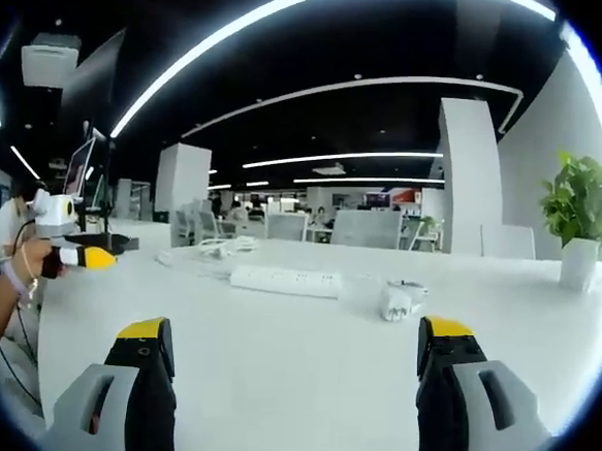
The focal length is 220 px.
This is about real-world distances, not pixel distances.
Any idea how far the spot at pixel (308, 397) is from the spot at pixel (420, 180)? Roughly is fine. They're about 16 ft apart.
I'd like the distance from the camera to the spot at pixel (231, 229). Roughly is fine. 11 ft.
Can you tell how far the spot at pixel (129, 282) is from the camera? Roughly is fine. Looks like 1 ft.
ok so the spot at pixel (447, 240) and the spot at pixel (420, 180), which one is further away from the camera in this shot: The spot at pixel (420, 180) is further away.
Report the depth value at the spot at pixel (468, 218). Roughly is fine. About 7 ft.
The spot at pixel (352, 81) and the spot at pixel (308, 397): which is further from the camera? Looks like the spot at pixel (352, 81).
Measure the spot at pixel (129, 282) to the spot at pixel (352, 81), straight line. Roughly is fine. Roughly 9 ft in a straight line.
